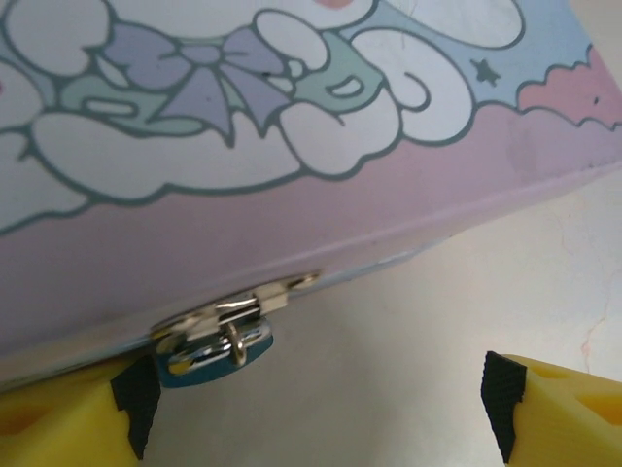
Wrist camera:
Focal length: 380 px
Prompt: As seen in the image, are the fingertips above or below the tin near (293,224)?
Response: Below.

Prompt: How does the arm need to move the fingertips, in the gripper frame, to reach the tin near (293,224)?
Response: Left by 4 mm, then up by 54 mm, then back by 28 mm.

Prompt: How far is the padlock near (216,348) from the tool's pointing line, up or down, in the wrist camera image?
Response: Up by 17 mm.

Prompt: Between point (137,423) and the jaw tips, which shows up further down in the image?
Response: Point (137,423).

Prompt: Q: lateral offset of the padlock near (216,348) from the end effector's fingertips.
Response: Left by 21 mm.

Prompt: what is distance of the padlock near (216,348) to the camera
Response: 77 mm.

